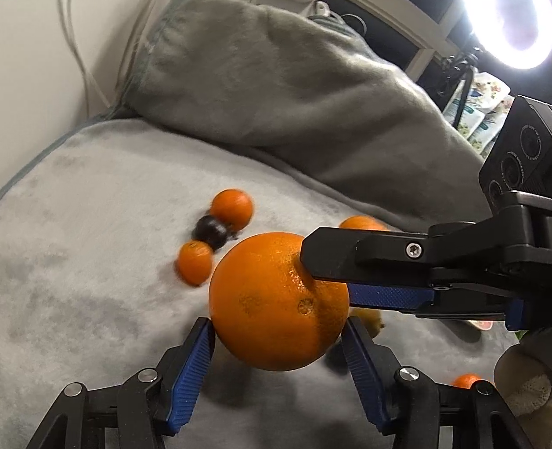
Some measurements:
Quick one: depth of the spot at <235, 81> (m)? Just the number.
0.291
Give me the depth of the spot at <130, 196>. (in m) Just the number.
0.202
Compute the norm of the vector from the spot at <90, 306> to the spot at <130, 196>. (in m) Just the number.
0.108
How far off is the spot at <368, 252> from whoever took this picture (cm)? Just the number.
8.3
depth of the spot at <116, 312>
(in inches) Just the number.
5.0
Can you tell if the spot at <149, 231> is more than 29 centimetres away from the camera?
no
